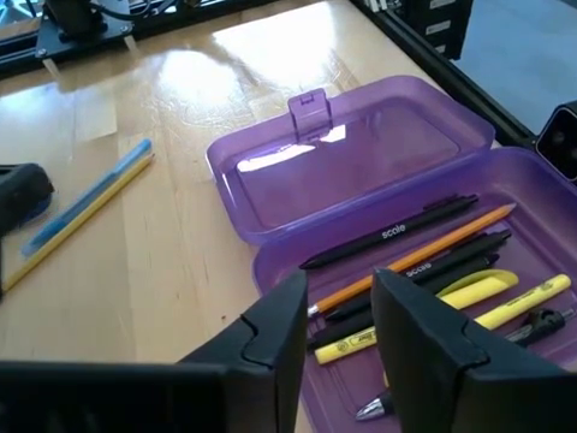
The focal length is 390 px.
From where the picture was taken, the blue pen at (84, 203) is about 35.3 cm away.
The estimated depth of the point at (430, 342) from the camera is 6.7 cm.
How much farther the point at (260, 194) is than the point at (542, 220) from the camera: 6.0 cm.
